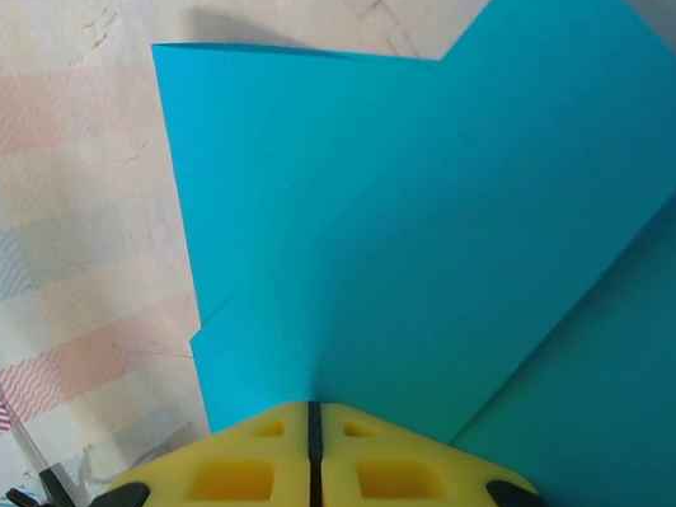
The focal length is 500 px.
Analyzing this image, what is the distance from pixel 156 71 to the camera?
0.089 m

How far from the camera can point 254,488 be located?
7.1 cm

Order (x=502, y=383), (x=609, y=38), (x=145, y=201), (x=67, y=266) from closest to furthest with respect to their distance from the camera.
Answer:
1. (x=609, y=38)
2. (x=502, y=383)
3. (x=145, y=201)
4. (x=67, y=266)

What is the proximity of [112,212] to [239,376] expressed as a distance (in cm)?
6.4

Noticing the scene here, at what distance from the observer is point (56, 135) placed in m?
0.150

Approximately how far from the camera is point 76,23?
11.4 cm

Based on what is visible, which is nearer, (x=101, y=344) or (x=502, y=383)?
(x=502, y=383)

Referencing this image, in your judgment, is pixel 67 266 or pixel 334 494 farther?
pixel 67 266

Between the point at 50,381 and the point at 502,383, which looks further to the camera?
the point at 50,381

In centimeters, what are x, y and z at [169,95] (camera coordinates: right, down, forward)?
(-3.1, -2.9, 8.9)

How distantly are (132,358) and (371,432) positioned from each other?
4.63 inches

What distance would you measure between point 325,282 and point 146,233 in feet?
0.214

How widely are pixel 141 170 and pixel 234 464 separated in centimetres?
7.4

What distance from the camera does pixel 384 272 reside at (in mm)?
72

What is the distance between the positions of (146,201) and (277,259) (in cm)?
5.0

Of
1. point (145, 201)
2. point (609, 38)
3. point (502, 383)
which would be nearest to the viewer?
point (609, 38)

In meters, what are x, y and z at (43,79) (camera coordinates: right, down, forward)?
(-0.088, -0.052, 0.142)

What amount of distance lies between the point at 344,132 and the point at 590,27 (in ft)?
0.103

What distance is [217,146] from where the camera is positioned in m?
0.087

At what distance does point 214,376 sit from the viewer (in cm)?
11.8

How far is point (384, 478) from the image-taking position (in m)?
0.072

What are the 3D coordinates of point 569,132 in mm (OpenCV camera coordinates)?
(22, -12, 49)

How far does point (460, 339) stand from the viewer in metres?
0.067
